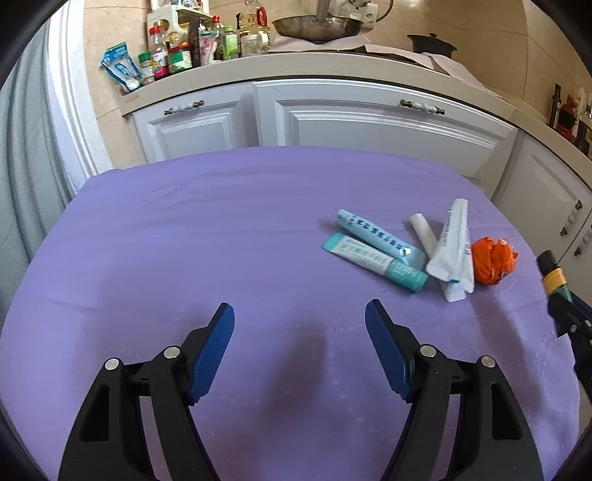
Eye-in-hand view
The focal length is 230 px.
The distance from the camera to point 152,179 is 30 cm.
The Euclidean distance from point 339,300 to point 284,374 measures 6 cm.
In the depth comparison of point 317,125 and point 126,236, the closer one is point 126,236.
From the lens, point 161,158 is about 56 cm away.
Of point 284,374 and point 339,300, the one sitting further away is point 339,300.
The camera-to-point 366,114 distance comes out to 44 cm.
